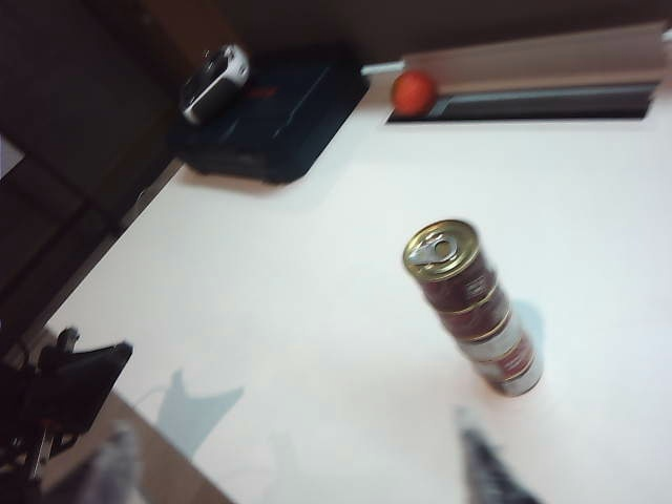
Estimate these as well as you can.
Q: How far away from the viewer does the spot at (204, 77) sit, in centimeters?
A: 92.4 cm
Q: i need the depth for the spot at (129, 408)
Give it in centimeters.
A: 65.6 cm
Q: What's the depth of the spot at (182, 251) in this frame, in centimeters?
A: 85.5 cm
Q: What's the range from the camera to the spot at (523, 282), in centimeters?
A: 47.7 cm
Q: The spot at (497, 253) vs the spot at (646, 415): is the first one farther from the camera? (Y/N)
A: Y
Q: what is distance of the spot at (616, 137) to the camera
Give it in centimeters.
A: 53.0 cm
